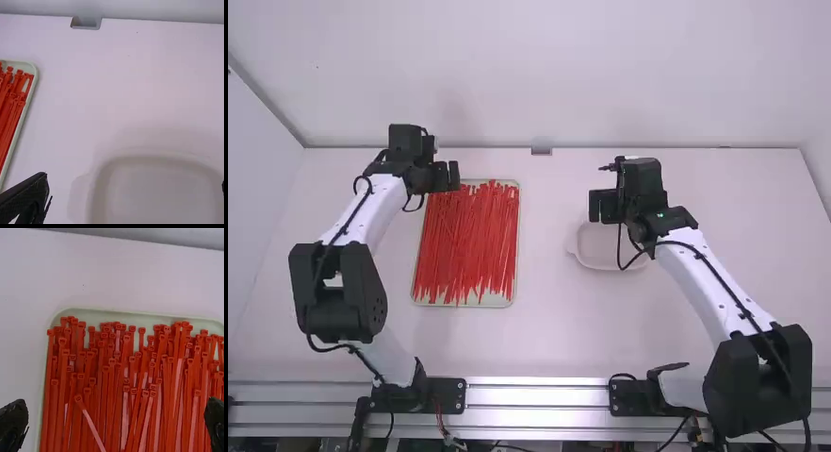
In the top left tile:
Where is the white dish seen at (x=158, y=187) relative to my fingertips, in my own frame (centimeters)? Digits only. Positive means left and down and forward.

-3.3, 14.4, 12.7

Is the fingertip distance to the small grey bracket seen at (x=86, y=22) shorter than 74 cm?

Yes.

